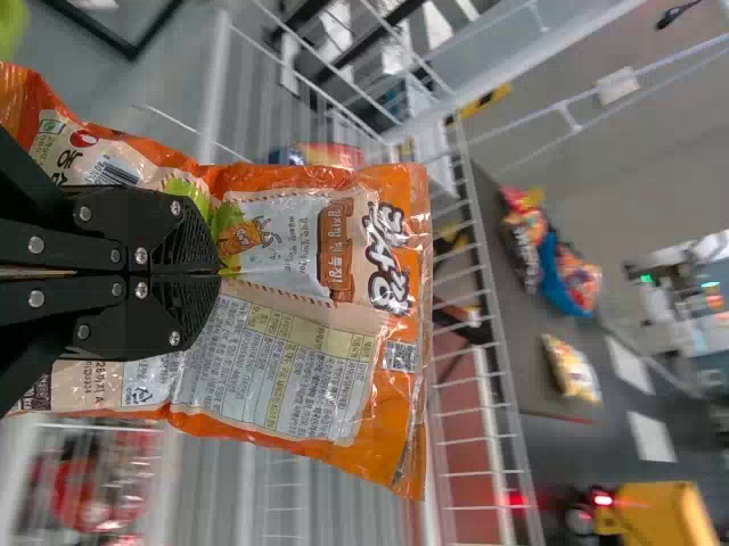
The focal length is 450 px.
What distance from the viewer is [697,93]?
141.6 cm

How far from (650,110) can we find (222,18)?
5.094ft

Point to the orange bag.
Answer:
(332, 267)

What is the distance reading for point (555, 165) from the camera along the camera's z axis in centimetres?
169.4

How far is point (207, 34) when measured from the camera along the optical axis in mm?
1768

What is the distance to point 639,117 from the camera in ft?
4.938

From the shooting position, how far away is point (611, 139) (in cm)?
157.4

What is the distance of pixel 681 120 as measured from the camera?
1463 mm

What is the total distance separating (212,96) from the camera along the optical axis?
0.365 m

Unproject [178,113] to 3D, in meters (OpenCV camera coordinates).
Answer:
(-0.654, -0.540, 1.525)

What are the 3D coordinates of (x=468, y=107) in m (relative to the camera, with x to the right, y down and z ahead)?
(0.478, -0.789, 2.159)

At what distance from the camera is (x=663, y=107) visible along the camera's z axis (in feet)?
4.808
